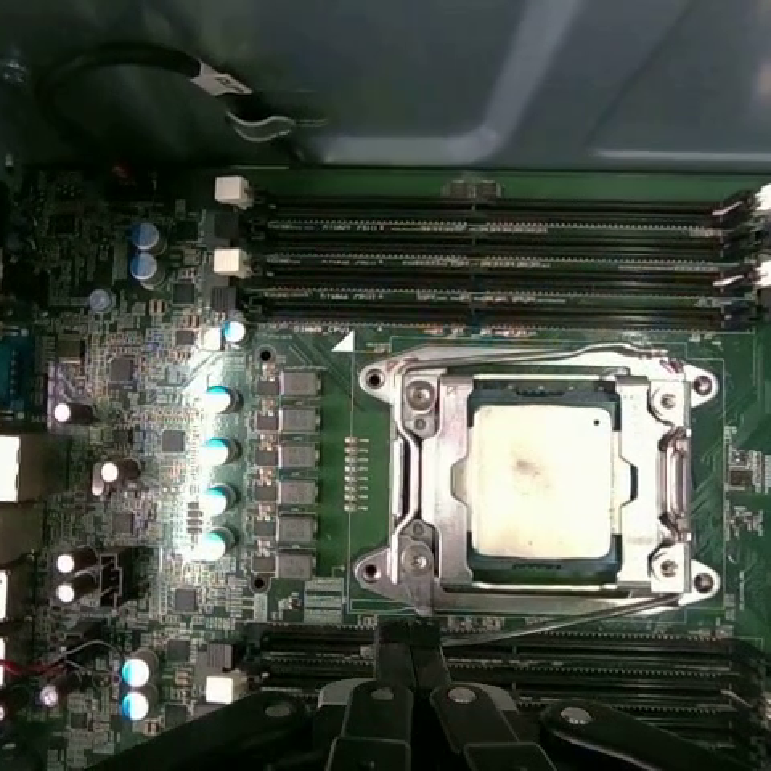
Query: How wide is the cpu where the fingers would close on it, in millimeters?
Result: roughly 43 millimeters
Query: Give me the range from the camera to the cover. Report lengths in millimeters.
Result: roughly 175 millimeters
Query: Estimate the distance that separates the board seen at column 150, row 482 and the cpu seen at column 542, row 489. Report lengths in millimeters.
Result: roughly 112 millimeters
